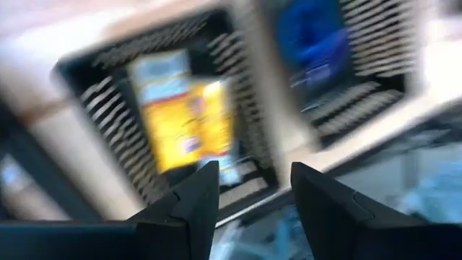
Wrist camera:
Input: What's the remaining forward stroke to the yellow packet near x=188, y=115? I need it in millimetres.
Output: 87 mm
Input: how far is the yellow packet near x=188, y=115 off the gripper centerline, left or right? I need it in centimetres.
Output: left by 4.6 cm
